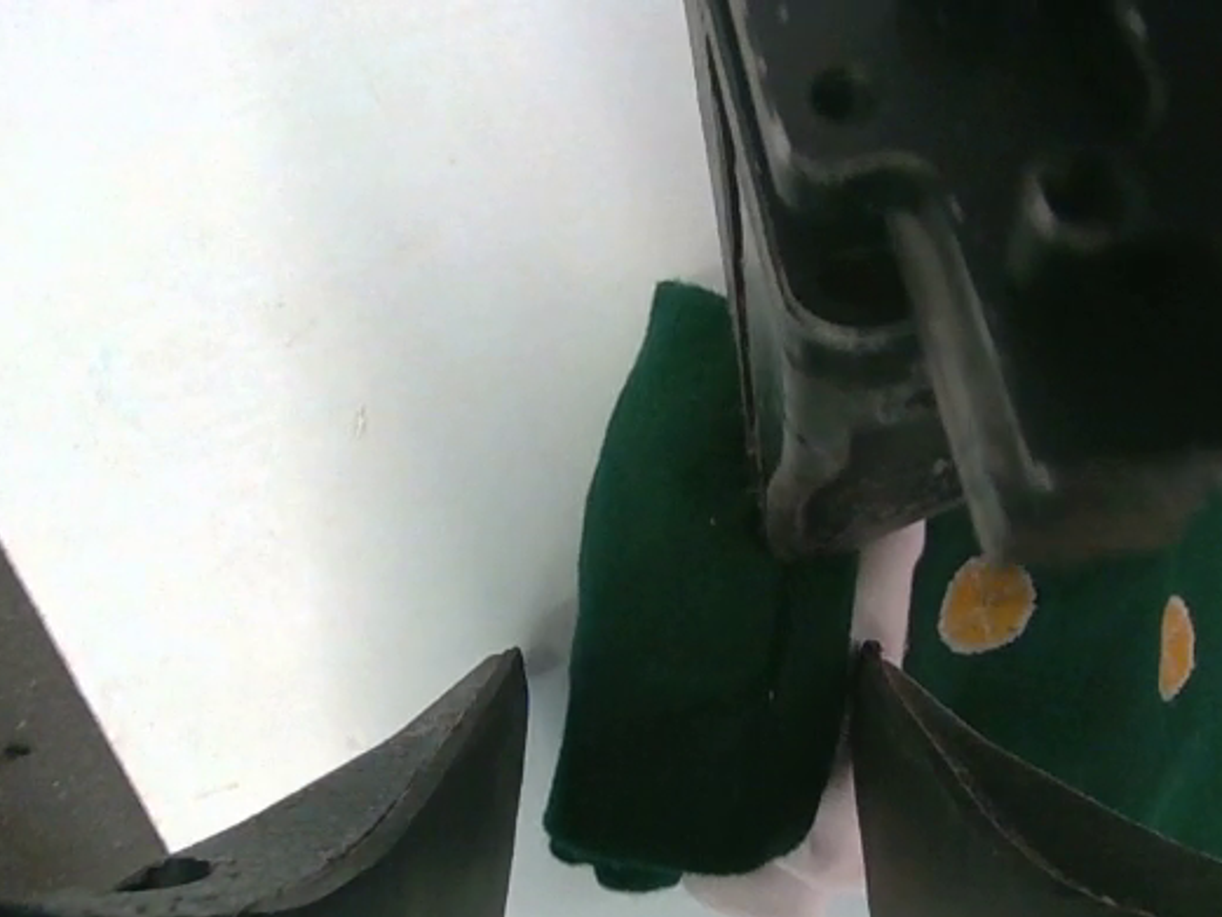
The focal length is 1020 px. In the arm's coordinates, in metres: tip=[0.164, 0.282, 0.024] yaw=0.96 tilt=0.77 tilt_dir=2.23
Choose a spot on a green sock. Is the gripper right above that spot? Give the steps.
Green sock: at (714, 622)
Spot straight below the gripper: (687, 677)
Error right in the image ≈ 0.000 m
Error up in the image ≈ 0.012 m
Image right, in the arm's axes = (cos(yaw), sin(yaw)) = (cos(0.96), sin(0.96)) = (0.574, 0.819)
Image up, in the arm's axes = (-sin(yaw), cos(yaw)) = (-0.819, 0.574)
Move = error right · image right + error up · image up = 0.000 · (0.574, 0.819) + 0.012 · (-0.819, 0.574) = (-0.010, 0.007) m
Target = tip + move = (0.164, 0.282) + (-0.010, 0.007) = (0.154, 0.289) m
Length of the move = √((-0.010)² + 0.007²) = 0.012 m
Lined up (within 0.02 m)? 0.012 < 0.02, so yes
